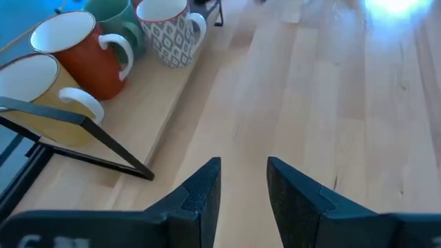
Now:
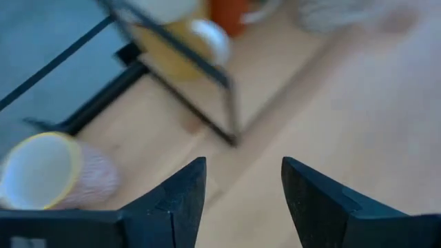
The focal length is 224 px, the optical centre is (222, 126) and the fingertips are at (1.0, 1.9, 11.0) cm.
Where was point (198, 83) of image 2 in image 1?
[92, 143]
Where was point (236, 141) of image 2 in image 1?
[152, 176]
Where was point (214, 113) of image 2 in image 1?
[119, 158]
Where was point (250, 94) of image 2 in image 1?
[140, 139]
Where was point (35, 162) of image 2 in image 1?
out of view
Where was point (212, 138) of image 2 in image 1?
[130, 181]
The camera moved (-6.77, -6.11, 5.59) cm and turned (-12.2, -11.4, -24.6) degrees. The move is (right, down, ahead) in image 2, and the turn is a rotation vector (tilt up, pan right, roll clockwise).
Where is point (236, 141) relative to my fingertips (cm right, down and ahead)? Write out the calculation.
In image 1: (152, 176)
Lens distortion: small
Corrected for the turn = (152, 176) rotated by (12.2, 11.4, 24.6) degrees = (194, 105)
Disparity in x = 194 - 236 = -42 px
Pixels from centre = 194 - 222 = -28 px
Depth = (focal length · move right - pixels from centre · move ahead) / disparity = (224 · (-6.77) - (-28) · 5.59) / (-42) = (-1516.48 - (-156.52)) / (-42) = -1359.96 / (-42) = 32.4 cm
Right of the camera = (x - centre x) · depth / focal length = (236 - 222) · 32.4 / 224 = 2.0 cm
Down from the camera = (y - centre y) · depth / focal length = (141 - 126) · 32.4 / 224 = 2.2 cm
Offset = (right, down, depth) - fingertips = (2.0, 2.2, 32.4) - (1.0, 1.9, 11.0) = (1.0, 0.3, 21.4) cm
Would the fingertips close on that exact spot? no
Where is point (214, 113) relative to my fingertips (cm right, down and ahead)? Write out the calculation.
In image 1: (119, 158)
Lens distortion: small
Corrected for the turn = (119, 158) rotated by (12.2, 11.4, 24.6) degrees = (173, 77)
Disparity in x = 173 - 214 = -41 px
Pixels from centre = 173 - 222 = -49 px
Depth = (focal length · move right - pixels from centre · move ahead) / disparity = (224 · (-6.77) - (-49) · 5.59) / (-41) = (-1516.48 - (-273.91)) / (-41) = -1242.57 / (-41) = 30.3 cm
Right of the camera = (x - centre x) · depth / focal length = (214 - 222) · 30.3 / 224 = -1.1 cm
Down from the camera = (y - centre y) · depth / focal length = (113 - 126) · 30.3 / 224 = -1.8 cm
Offset = (right, down, depth) - fingertips = (-1.1, -1.8, 30.3) - (1.0, 1.9, 11.0) = (-2.1, -3.7, 19.3) cm
Would the fingertips close on that exact spot? no
